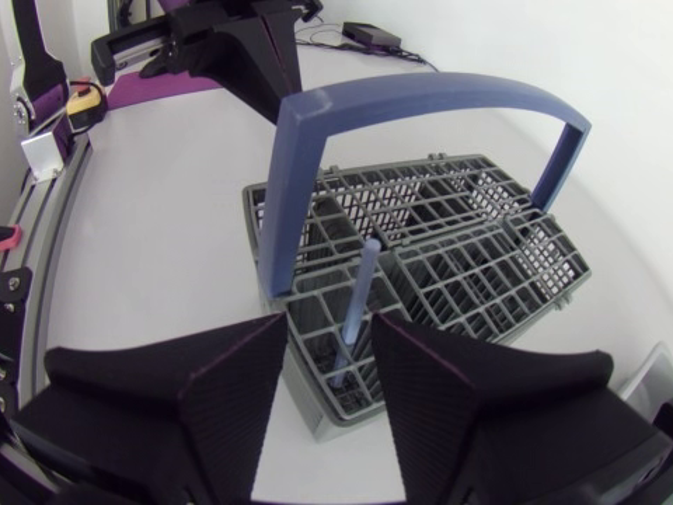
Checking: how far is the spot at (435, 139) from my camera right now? 51.8 cm
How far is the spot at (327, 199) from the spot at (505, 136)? 59.4 cm
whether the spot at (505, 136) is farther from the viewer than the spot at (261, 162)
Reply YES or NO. YES
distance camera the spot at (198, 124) 45.8 cm
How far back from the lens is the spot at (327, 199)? 19.2 cm
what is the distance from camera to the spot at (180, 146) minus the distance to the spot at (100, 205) 9.4 cm
